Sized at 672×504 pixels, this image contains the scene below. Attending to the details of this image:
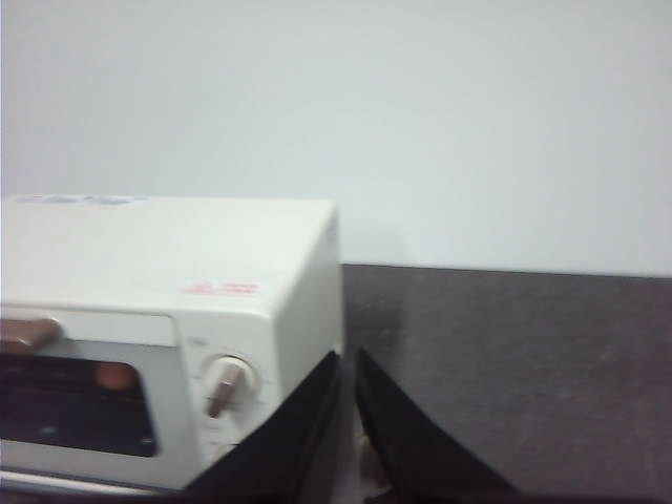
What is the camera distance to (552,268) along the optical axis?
0.73m

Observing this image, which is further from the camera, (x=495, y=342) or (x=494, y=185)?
(x=494, y=185)

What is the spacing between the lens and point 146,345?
30.3 cm

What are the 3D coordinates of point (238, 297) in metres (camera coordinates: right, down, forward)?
(-0.065, 0.029, 0.293)

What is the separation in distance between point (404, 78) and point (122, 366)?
495 millimetres

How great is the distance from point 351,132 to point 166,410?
1.567 feet

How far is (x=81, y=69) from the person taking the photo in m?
0.71

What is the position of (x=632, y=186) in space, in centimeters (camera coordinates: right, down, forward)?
(40.0, -8.9, 66.1)

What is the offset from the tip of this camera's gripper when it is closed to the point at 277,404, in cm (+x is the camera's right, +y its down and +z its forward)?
(-4.3, 6.9, 17.9)

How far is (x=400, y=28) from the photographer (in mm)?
622

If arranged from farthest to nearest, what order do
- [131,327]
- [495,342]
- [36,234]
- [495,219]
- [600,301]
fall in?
[495,219], [600,301], [495,342], [36,234], [131,327]

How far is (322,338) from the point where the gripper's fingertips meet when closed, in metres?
0.29

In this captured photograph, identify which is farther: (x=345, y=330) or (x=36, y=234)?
(x=345, y=330)

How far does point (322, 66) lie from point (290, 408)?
2.084 ft

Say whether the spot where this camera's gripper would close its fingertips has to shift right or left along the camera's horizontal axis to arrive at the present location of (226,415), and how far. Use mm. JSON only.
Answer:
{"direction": "left", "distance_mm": 79}

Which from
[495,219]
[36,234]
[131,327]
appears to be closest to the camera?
[131,327]

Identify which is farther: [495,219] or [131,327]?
[495,219]

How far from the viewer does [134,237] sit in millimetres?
387

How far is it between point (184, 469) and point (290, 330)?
0.14 meters

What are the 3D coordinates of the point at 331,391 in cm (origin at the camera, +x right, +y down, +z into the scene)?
(-0.3, 2.9, 9.8)

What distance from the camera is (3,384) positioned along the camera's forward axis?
0.49 m

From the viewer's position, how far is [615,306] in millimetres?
638

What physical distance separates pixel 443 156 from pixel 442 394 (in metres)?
0.34

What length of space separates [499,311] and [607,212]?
0.725 feet

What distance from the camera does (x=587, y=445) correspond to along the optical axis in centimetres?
43.2

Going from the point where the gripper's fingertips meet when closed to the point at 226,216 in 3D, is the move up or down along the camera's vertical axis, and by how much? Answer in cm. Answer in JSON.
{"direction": "up", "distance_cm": 6.0}

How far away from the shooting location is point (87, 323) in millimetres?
302
